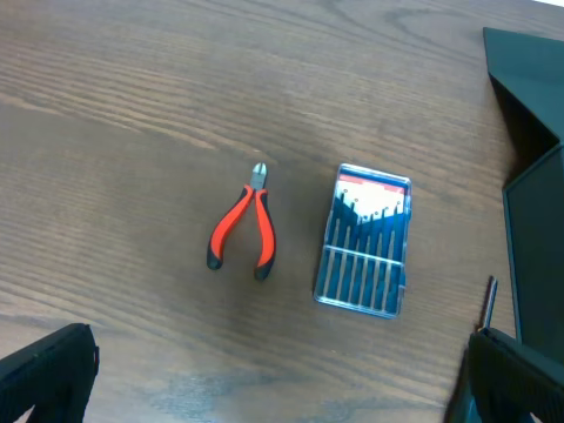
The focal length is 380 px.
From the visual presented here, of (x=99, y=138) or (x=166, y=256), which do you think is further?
(x=99, y=138)

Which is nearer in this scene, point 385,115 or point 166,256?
point 166,256

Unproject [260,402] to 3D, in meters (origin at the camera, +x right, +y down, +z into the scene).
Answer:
(-0.016, 0.141, 0.281)

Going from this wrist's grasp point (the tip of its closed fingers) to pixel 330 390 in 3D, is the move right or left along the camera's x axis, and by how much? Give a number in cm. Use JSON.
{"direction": "right", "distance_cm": 3.8}

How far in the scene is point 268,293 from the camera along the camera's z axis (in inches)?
12.45

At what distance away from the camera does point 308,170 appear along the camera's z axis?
37.0 centimetres

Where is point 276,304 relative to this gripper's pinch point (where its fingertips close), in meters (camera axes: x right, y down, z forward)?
(-0.004, 0.043, 0.218)

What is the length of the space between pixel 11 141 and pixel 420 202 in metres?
0.394

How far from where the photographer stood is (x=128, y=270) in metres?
0.316

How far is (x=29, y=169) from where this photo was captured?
35.0 centimetres

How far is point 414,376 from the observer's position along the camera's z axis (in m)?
0.296

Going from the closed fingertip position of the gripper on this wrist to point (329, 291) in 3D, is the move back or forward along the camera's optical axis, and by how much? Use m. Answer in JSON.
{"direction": "forward", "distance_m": 0.218}

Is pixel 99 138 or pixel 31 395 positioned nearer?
pixel 31 395

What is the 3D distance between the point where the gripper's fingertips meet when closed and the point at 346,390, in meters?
0.224

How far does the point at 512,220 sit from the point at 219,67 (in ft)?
1.100

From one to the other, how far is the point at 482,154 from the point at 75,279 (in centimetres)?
40.2

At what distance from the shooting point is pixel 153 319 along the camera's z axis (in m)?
0.301

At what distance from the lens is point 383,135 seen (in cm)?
39.5

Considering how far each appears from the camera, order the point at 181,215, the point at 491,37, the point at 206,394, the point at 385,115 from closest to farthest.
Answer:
the point at 206,394
the point at 181,215
the point at 385,115
the point at 491,37

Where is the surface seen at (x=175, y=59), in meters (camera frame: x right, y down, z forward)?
(-0.117, -0.168, 0.420)

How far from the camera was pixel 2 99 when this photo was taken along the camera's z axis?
381 mm

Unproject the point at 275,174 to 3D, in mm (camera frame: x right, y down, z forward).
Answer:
(-6, -35, 366)

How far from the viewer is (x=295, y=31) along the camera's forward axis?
45.2cm

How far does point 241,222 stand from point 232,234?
0.014 metres

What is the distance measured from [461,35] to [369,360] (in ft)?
1.332

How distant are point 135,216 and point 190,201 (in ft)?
0.163

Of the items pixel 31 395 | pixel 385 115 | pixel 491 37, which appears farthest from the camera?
pixel 491 37
